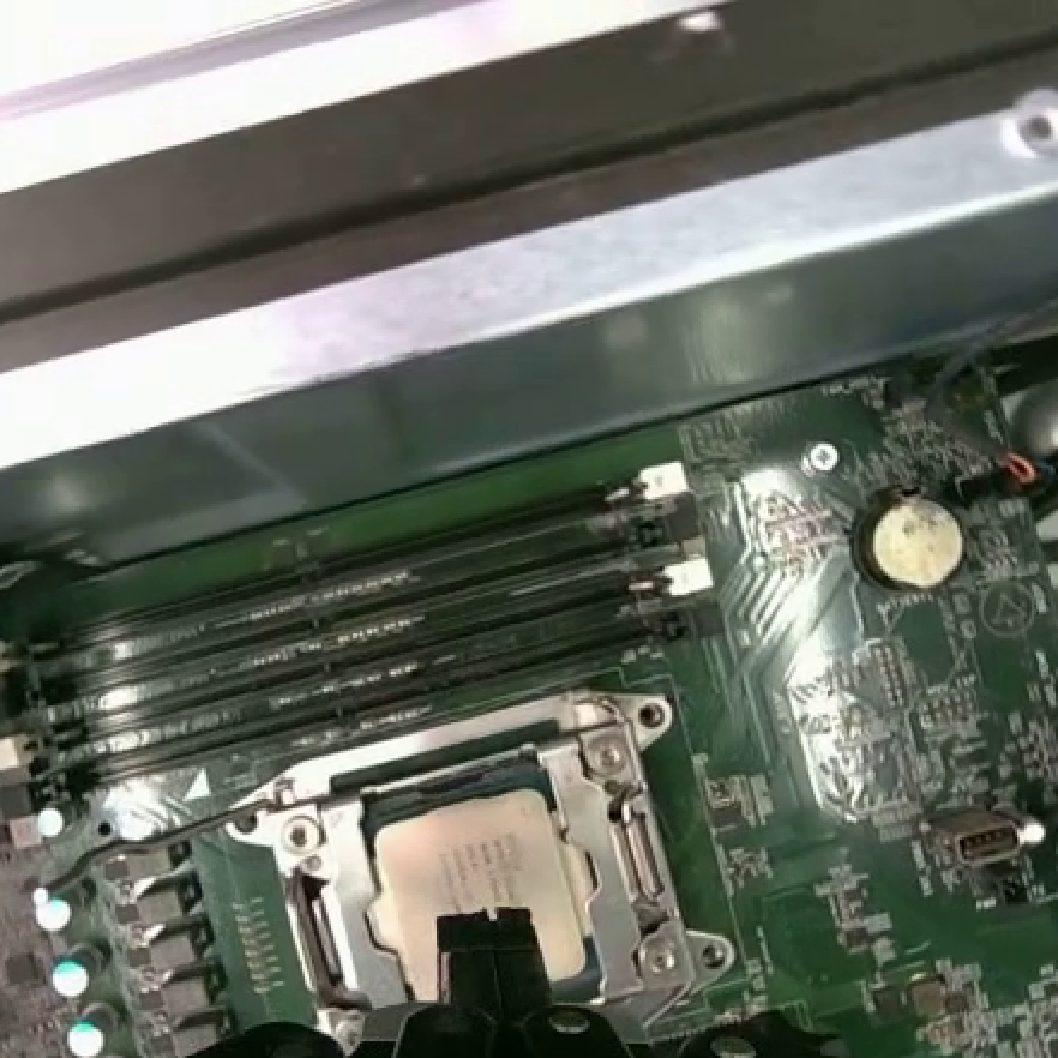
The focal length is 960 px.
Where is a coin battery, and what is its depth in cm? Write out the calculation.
Location: (910, 538)
Edges: (874, 507), (947, 580)
Size in the image = sqrt((947 - 874)**2 + (580 - 507)**2) = 103 px
Real size ~ 2.2 cm
Distance = focal length * real size / size in the image = 960 * 2.2 / 103 = 20.5 cm
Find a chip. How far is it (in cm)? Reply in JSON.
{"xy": [473, 864], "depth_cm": 20.6}
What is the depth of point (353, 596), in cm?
21.3
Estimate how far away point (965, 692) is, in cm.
21.4
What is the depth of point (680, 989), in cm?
20.9
